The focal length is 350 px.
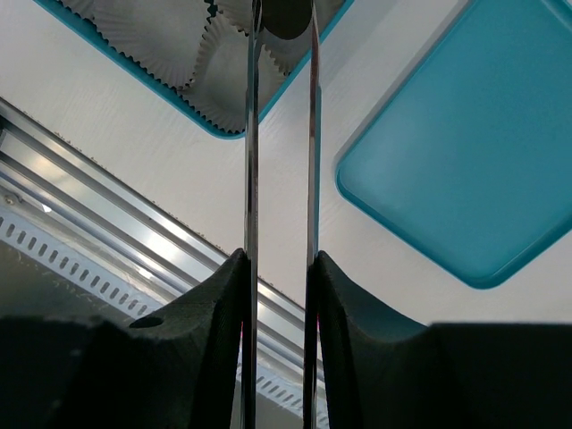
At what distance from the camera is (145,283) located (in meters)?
0.35

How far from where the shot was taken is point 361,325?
0.07 meters

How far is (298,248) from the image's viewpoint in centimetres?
31.8

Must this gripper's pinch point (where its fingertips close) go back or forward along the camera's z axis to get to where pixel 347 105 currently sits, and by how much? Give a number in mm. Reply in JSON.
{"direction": "forward", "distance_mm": 110}

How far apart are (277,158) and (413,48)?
125mm

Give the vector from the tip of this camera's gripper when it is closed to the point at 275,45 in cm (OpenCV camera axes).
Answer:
(-0.5, -12.4, 6.9)

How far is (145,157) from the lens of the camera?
0.29 m

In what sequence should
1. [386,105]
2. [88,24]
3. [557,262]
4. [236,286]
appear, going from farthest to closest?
1. [557,262]
2. [386,105]
3. [88,24]
4. [236,286]

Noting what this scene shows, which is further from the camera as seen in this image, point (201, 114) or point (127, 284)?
point (127, 284)

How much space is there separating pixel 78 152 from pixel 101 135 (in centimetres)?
2.8

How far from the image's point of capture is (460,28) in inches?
9.07

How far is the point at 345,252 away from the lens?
0.32m

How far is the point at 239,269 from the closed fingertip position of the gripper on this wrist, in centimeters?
3.2

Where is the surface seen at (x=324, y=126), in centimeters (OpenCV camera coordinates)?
(2.9, -6.7, 26.7)

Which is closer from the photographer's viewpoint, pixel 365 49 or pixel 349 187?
pixel 365 49

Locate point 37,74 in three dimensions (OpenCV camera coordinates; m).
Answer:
(-0.189, -0.106, 0.262)

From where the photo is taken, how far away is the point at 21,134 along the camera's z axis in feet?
0.93

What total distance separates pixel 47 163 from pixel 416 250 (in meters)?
0.33

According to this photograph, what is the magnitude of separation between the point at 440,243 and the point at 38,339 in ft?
1.03

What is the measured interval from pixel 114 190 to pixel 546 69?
1.130 ft

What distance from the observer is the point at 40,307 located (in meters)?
0.37

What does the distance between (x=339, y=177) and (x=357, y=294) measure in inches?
7.62

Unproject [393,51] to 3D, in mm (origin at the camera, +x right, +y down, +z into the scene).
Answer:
(74, -113, 241)

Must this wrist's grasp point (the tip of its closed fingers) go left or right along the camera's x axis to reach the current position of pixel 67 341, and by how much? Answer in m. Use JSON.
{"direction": "left", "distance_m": 0.018}

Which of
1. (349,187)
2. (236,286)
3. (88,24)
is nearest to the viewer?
(236,286)

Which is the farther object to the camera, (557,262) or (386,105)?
(557,262)

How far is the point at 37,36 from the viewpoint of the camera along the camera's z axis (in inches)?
9.85
